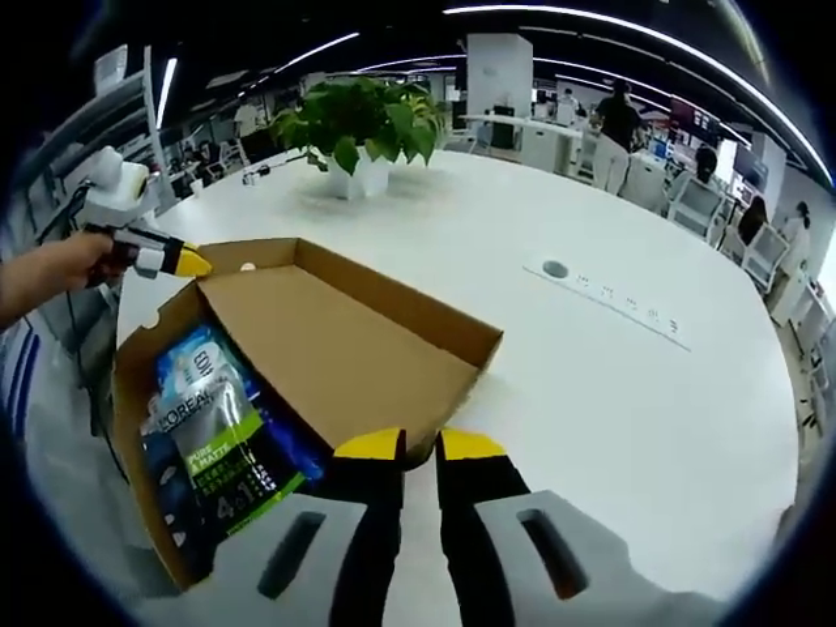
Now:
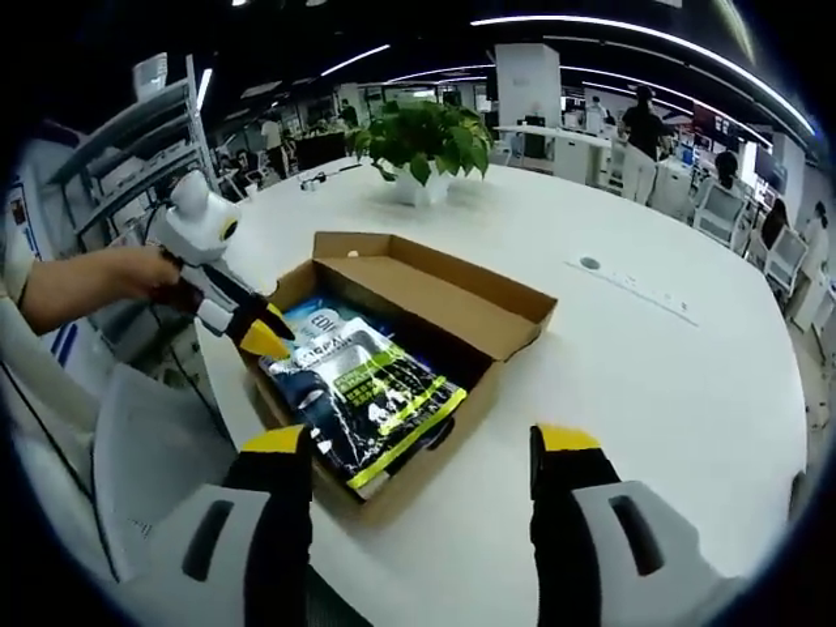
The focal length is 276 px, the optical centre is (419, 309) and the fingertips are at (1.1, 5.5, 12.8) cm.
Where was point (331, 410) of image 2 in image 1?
[184, 495]
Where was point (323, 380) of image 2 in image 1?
[179, 453]
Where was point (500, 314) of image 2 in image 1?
[427, 352]
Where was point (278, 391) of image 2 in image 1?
[148, 456]
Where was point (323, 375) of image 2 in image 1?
[179, 446]
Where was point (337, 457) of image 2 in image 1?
[192, 553]
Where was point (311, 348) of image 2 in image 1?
[176, 404]
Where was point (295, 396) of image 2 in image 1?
[156, 468]
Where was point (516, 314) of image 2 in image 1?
[449, 352]
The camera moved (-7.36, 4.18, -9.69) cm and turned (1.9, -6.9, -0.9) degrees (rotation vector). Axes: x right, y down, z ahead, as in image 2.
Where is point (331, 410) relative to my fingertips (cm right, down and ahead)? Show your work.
In image 1: (184, 495)
Lens distortion: too large to triangulate
Depth by eye ≈ 21.0 cm
Right of the camera ≈ -7.3 cm
Down from the camera ≈ 8.5 cm
From the fingertips = (right, down, depth) - fingertips = (-7.3, 8.5, 21.0) - (1.1, 5.5, 12.8) = (-8.4, 3.0, 8.2) cm
Between the fingers? no
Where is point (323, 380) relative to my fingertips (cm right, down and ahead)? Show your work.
In image 1: (179, 453)
Lens distortion: too large to triangulate
Depth by eye ≈ 23.5 cm
Right of the camera ≈ -8.8 cm
Down from the camera ≈ 6.6 cm
From the fingertips = (right, down, depth) - fingertips = (-8.8, 6.6, 23.5) - (1.1, 5.5, 12.8) = (-9.9, 1.1, 10.7) cm
Between the fingers? no
